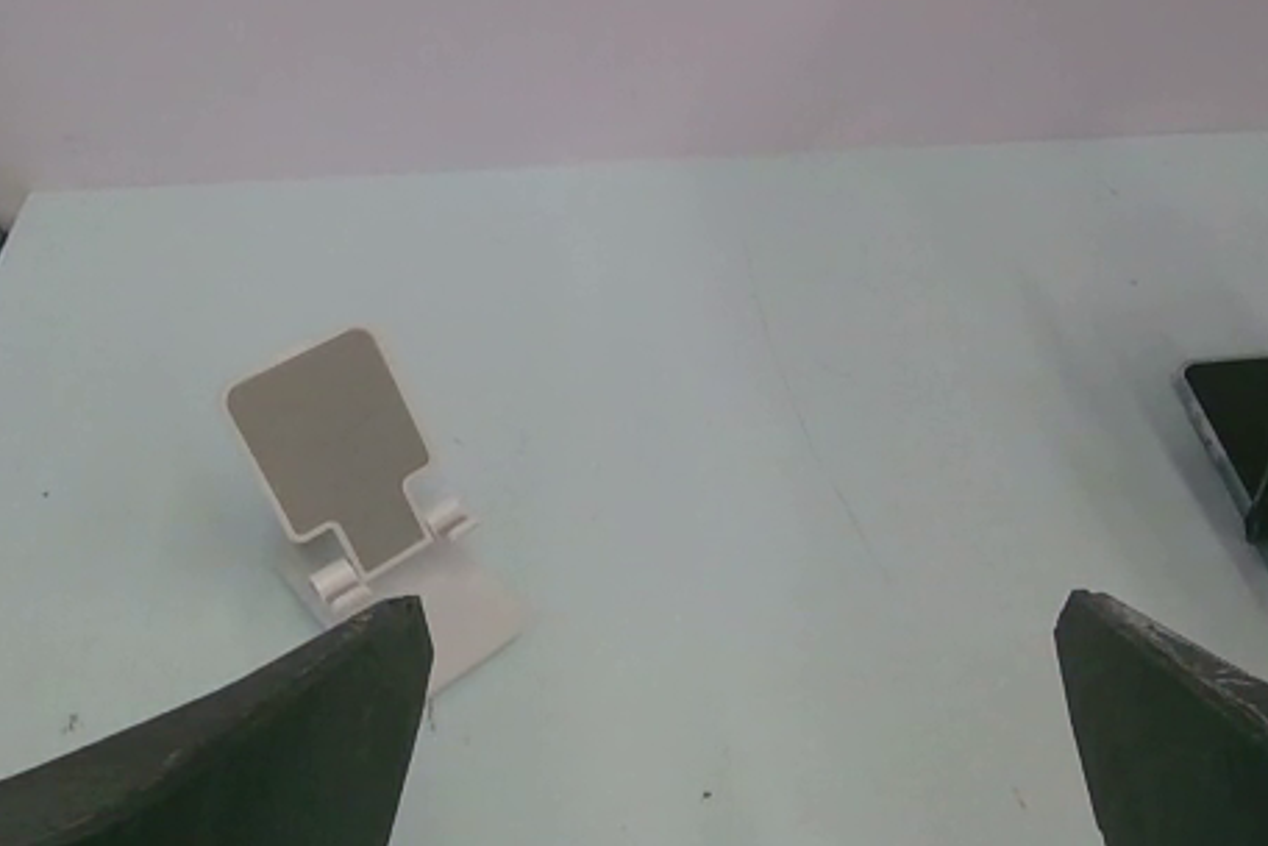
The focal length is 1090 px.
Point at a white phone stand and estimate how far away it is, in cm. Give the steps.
Location: (323, 421)
Opposite edges: (278, 363), (452, 677)
Size in the image = √((452 - 278)² + (677 - 363)²) = 359 px
Physical size ≈ 14.5 cm
Depth = focal length · physical size / size in the image = 1090 · 14.5 / 359 = 44.0 cm
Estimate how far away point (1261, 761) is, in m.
0.09
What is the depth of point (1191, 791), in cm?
10.5
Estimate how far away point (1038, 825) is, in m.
0.42
